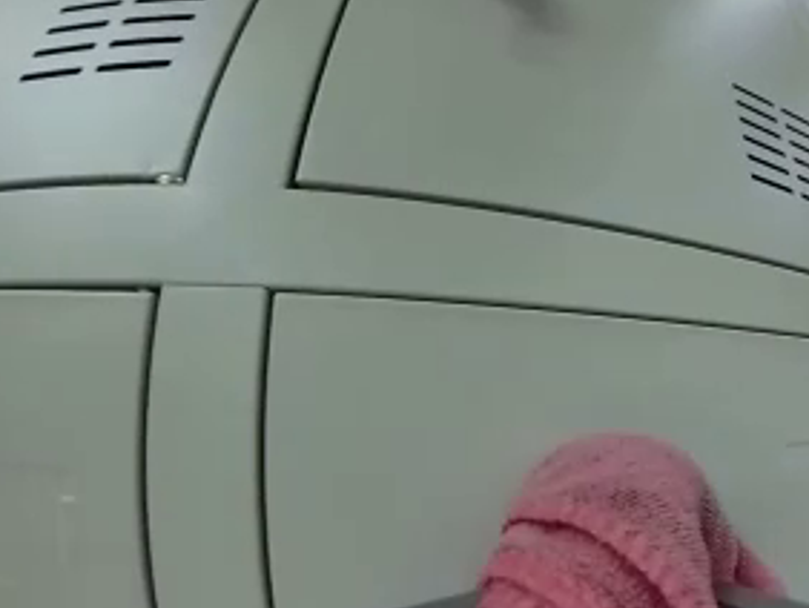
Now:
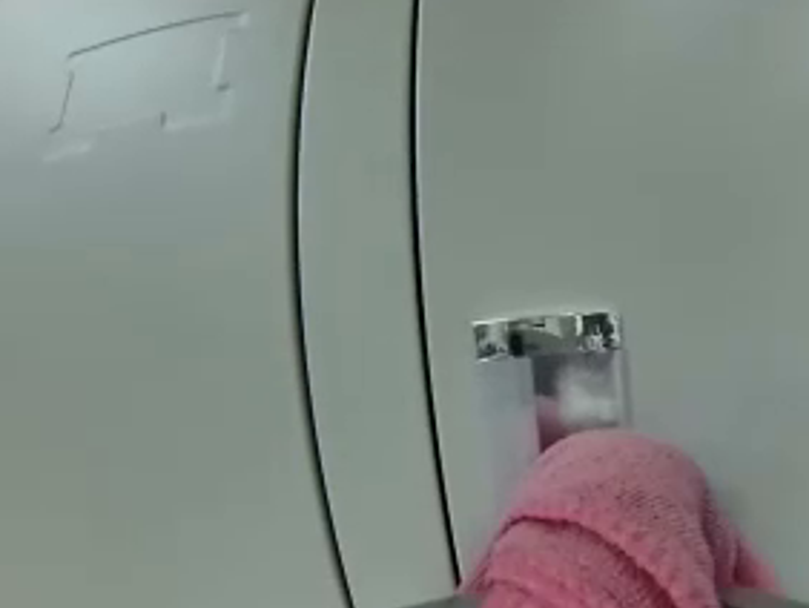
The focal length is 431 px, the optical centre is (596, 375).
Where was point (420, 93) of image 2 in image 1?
out of view
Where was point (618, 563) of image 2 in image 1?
on the gripper
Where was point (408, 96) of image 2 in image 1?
out of view
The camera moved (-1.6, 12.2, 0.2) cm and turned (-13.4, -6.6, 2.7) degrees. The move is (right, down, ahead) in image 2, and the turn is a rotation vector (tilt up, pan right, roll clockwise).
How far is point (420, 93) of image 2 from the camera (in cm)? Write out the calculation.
In image 1: out of view, so can't triangulate
Depth by eye ~ 10.6 cm
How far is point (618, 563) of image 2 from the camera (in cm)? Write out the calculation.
In image 1: it moves with the camera, so can't triangulate
Depth by eye ~ 7.6 cm
